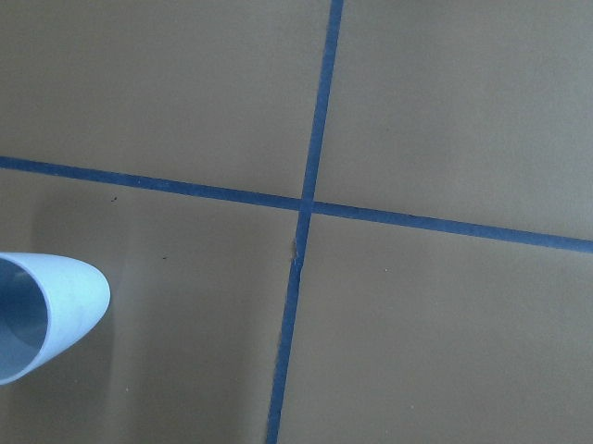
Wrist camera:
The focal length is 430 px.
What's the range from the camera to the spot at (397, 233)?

14.0in

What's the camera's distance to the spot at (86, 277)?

12.4in

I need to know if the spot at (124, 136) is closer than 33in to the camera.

yes

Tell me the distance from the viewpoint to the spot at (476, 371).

13.9in

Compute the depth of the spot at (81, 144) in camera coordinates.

14.2in

